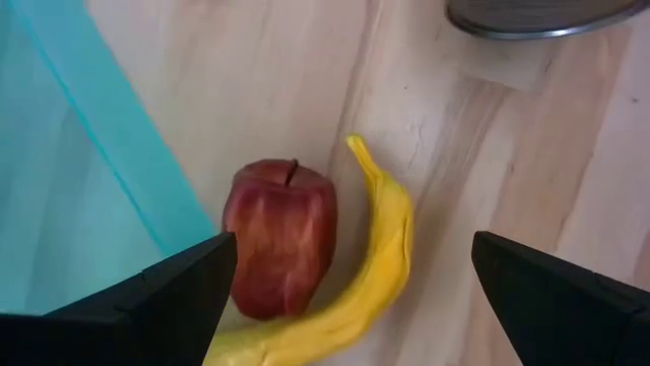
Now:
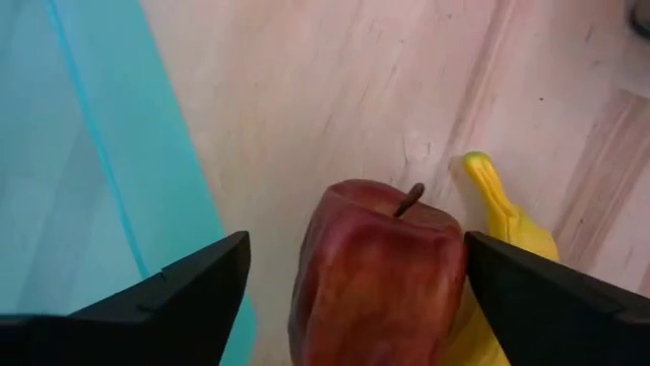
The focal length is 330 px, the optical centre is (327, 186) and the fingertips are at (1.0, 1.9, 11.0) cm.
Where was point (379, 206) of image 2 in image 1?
[275, 177]
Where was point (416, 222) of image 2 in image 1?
[294, 186]
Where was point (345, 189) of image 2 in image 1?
[253, 167]
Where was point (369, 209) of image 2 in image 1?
[264, 180]
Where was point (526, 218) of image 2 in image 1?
[389, 177]
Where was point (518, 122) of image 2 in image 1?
[389, 107]
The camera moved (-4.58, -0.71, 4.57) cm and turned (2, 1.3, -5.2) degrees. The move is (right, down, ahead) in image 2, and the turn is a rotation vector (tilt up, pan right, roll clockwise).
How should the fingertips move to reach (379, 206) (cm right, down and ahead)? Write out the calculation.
Same point in image 1: (275, 177)
Lens distortion: small
With the camera's turn undone = (275, 177) rotated by (-2, -1.3, 5.2) degrees = (268, 183)
Disparity in x = 268 − 379 = -111 px
Pixels from centre = 268 − 327 = -59 px
Depth = (focal length × move right − pixels from centre × move ahead) / disparity = (330 × (-4.58) − (-59) × 4.57) / (-111) = (-1511.4 − (-269.63)) / (-111) = -1241.77 / (-111) = 11.2 cm
Right of the camera = (x − centre x) × depth / focal length = (379 − 327) × 11.2 / 330 = 1.8 cm
Down from the camera = (y − centre y) × depth / focal length = (206 − 186) × 11.2 / 330 = 0.7 cm
From the fingertips = (right, down, depth) − fingertips = (1.8, 0.7, 11.2) − (1.0, 1.9, 11.0) = (0.8, -1.2, 0.2) cm
Is that point where the fingertips would close? maybe
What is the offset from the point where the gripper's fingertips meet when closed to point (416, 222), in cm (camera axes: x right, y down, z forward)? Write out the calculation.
Same point in image 1: (294, 186)
Lens distortion: small
With the camera's turn undone = (294, 186) rotated by (-2, -1.3, 5.2) degrees = (286, 194)
Disparity in x = 286 − 416 = -130 px
Pixels from centre = 286 − 327 = -41 px
Depth = (focal length × move right − pixels from centre × move ahead) / disparity = (330 × (-4.58) − (-41) × 4.57) / (-130) = (-1511.4 − (-187.37)) / (-130) = -1324.03 / (-130) = 10.2 cm
Right of the camera = (x − centre x) × depth / focal length = (416 − 327) × 10.2 / 330 = 2.8 cm
Down from the camera = (y − centre y) × depth / focal length = (222 − 186) × 10.2 / 330 = 1.1 cm
From the fingertips = (right, down, depth) − fingertips = (2.8, 1.1, 10.2) − (1.0, 1.9, 11.0) = (1.8, -0.8, -0.8) cm
Is that point where the fingertips would close? yes
